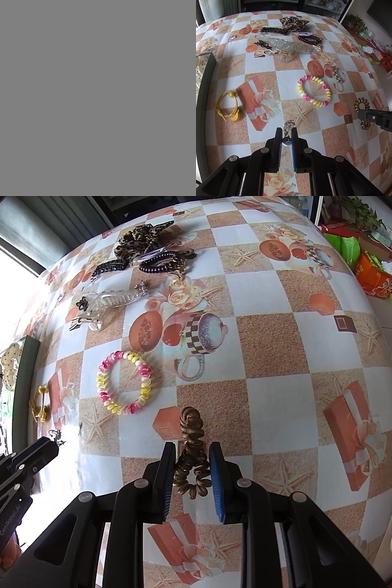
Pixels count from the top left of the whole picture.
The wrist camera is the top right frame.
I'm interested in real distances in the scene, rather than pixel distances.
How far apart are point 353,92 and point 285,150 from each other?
0.214 m

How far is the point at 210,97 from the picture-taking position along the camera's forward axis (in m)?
0.152

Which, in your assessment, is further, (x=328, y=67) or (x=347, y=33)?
(x=347, y=33)

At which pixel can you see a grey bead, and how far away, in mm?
[286, 141], 114 mm

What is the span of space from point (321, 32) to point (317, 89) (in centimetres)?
26.2

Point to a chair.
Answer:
(211, 5)

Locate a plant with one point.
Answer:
(357, 22)

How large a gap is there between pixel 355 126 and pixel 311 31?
321 millimetres

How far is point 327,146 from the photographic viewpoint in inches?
6.60

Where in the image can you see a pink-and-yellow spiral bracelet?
[314, 90]

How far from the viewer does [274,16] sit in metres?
0.311

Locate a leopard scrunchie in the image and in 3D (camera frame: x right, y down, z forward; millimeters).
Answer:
(294,24), at (5, -195, 219)

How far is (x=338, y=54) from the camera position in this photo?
27.9cm

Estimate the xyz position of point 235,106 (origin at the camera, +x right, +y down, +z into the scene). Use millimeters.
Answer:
(-103, 14, 159)

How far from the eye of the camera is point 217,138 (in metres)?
0.130

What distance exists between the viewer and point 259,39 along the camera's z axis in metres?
0.236

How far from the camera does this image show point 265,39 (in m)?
0.239

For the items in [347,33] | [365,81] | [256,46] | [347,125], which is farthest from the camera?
[347,33]

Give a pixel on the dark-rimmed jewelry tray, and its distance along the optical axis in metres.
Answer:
(204, 83), 0.136 metres

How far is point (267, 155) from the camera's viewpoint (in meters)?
0.069

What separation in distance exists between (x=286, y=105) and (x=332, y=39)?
0.302m

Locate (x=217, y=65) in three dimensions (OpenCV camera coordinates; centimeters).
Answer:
(-17.4, -7.9, 18.1)
